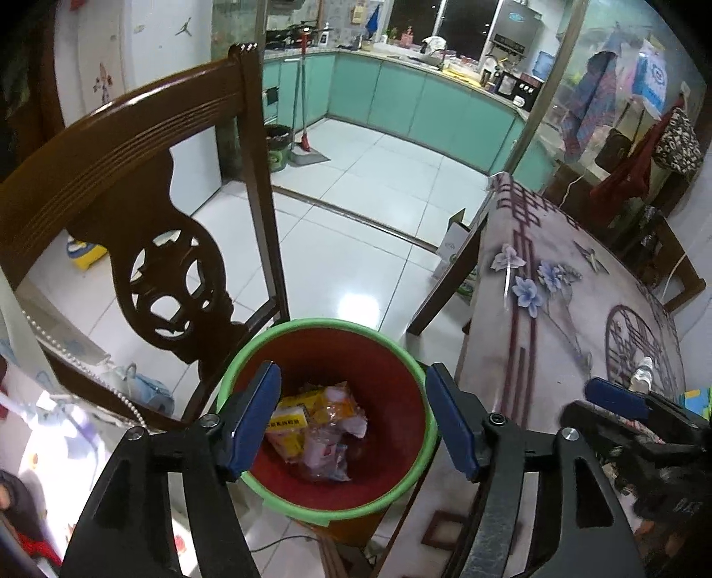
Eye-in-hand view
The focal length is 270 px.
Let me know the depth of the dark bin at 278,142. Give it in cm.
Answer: Depth: 145.5 cm.
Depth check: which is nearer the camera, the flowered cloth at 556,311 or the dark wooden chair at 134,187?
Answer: The dark wooden chair is closest.
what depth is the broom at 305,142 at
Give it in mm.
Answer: About 1699 mm from the camera.
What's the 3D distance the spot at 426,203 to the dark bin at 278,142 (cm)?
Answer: Approximately 101.5 cm.
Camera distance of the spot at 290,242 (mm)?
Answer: Estimated at 1286 mm.
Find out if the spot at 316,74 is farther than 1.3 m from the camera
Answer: yes
